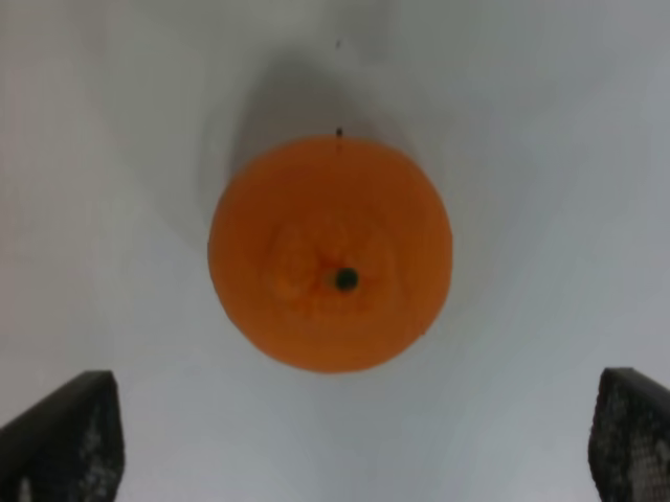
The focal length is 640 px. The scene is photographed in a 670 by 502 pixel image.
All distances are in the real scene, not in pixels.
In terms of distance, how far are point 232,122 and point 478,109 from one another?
3.71 inches

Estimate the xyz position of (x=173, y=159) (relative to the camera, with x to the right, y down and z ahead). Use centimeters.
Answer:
(-6.4, -3.6, 24.8)

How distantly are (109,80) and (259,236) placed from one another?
95 mm

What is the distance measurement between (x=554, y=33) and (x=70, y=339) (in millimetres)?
224

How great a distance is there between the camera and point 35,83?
24.3 cm

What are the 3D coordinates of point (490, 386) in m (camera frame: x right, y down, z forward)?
(0.064, 0.056, 0.267)

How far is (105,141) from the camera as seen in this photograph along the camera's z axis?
0.247 meters

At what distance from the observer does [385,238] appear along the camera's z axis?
19.9cm

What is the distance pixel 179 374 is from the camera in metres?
0.265

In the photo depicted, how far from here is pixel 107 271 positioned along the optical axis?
25.6cm

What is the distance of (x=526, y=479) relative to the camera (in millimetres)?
275

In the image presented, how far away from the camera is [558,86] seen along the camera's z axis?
0.798 ft

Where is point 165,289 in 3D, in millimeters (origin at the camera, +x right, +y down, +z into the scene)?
(-69, 15, 258)

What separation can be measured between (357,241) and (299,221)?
0.75 inches

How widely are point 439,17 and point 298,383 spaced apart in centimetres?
15.4

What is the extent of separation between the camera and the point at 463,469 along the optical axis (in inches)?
10.78

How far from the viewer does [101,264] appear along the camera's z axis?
25.6cm

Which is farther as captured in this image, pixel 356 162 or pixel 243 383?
pixel 243 383

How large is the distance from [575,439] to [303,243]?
157 mm
